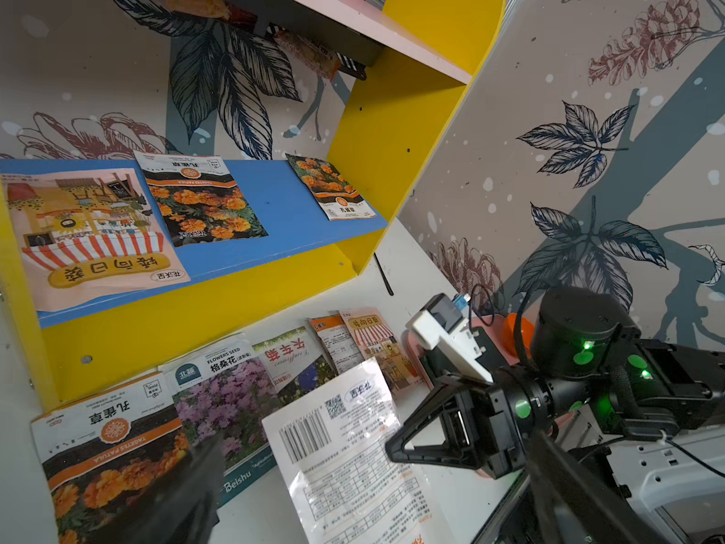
please estimate depth for the blue board located at column 300, row 229
Approximately 46.5 centimetres
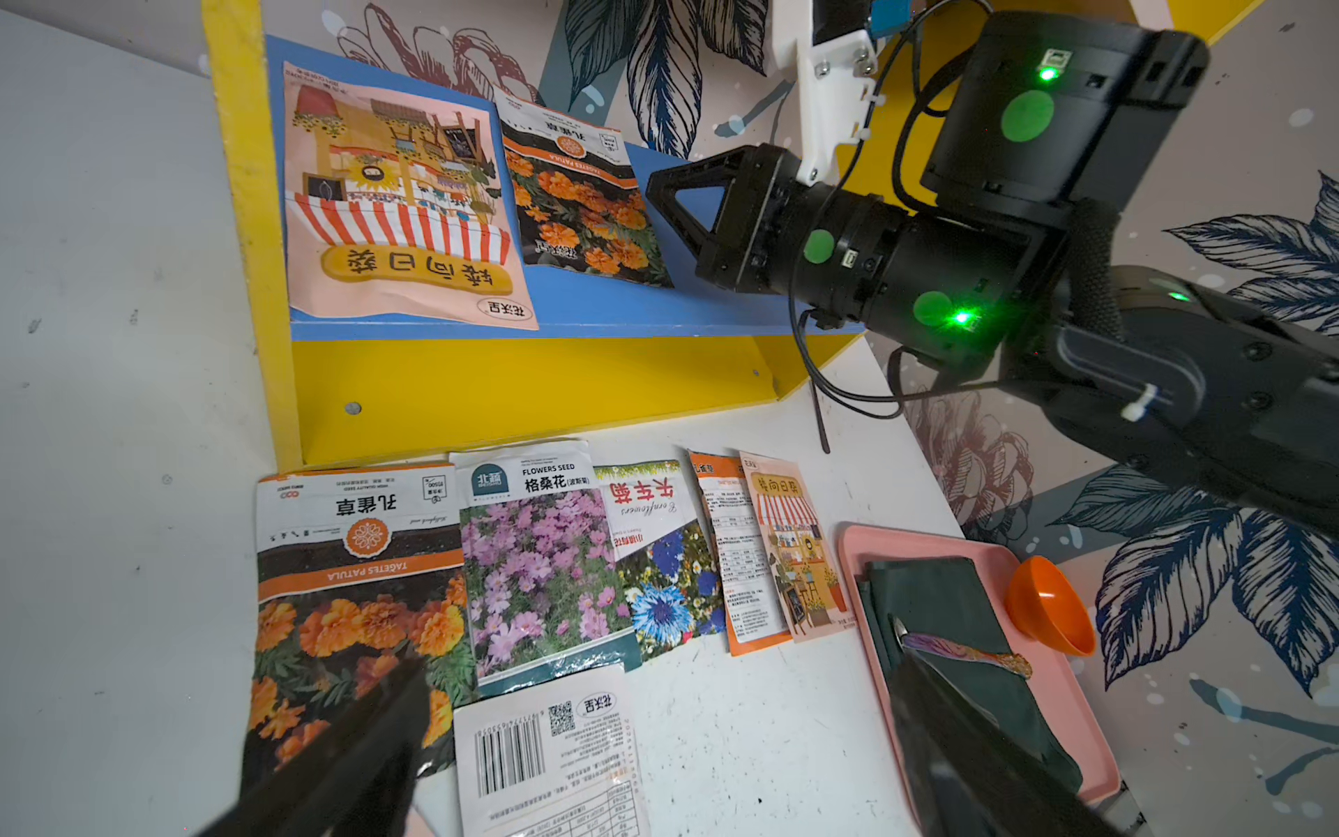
please estimate depth for the black bar code located at column 509, row 748
Approximately 28.1 centimetres
